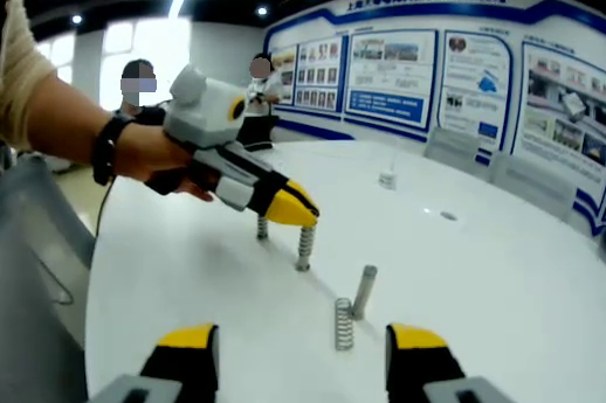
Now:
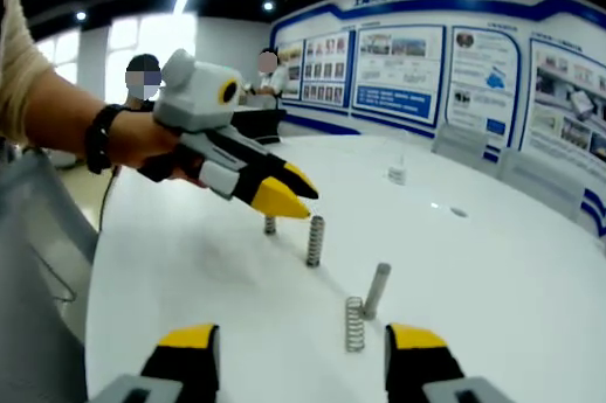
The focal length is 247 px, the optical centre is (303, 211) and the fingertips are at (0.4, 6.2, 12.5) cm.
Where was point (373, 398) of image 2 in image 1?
[368, 399]
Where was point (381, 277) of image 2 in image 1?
[368, 279]
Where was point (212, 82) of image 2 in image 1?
[222, 100]
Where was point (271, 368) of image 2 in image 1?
[267, 367]
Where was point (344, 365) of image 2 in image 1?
[335, 364]
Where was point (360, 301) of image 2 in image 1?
[349, 303]
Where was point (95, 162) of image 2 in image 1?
[101, 174]
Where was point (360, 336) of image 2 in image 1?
[349, 335]
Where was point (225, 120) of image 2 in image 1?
[232, 136]
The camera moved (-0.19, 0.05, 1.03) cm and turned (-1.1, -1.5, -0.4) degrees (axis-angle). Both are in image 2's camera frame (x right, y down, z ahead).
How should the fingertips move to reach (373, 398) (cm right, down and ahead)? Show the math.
Same point in image 1: (368, 399)
Lens distortion: too large to triangulate
Depth by eye ≈ 13.1 cm
Right of the camera ≈ 4.9 cm
Down from the camera ≈ 13.1 cm
From the fingertips = (right, down, depth) − fingertips = (4.9, 13.1, 13.1) − (0.4, 6.2, 12.5) = (4.5, 6.9, 0.6) cm
Between the fingers? no
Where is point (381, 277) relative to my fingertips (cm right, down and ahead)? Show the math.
Same point in image 1: (368, 279)
Lens distortion: small
Corrected for the turn = (368, 279) rotated by (1.1, 1.5, 0.4) degrees = (374, 275)
Parallax in x = 374 − 381 = -7 px, too small to triangulate
Depth by eye ≈ 18.0 cm
Right of the camera ≈ 6.1 cm
Down from the camera ≈ 5.1 cm
From the fingertips = (right, down, depth) − fingertips = (6.1, 5.1, 18.0) − (0.4, 6.2, 12.5) = (5.7, -1.1, 5.5) cm
Between the fingers? no
